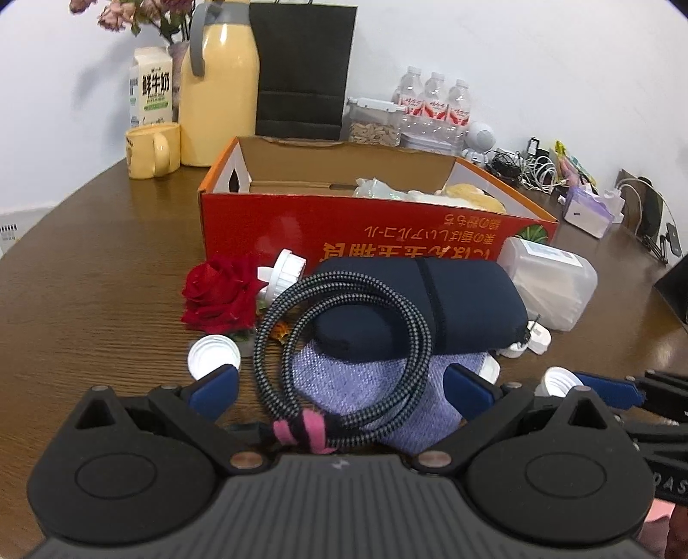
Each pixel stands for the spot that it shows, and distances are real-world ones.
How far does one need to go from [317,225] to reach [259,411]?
0.13 metres

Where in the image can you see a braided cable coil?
[344, 340]

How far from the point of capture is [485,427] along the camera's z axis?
71 mm

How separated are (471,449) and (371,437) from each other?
70mm

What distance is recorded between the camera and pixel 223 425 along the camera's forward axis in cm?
14.4

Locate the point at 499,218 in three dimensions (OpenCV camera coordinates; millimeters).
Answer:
(137, -60, 251)

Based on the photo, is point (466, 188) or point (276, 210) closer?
point (276, 210)

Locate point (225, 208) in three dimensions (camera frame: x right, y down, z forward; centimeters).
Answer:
(-7.8, -5.4, 20.4)

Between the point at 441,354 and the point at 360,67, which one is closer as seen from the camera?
the point at 441,354

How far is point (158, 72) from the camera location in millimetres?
426

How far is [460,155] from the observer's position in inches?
29.39

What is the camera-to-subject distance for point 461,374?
0.395ft

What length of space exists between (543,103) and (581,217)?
43.9 cm

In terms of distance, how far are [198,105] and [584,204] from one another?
2.434 ft

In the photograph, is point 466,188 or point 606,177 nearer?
point 466,188

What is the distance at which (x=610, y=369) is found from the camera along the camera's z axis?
0.683ft

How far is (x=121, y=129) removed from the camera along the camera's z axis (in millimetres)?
606

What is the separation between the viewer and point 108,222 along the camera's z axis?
0.983 feet
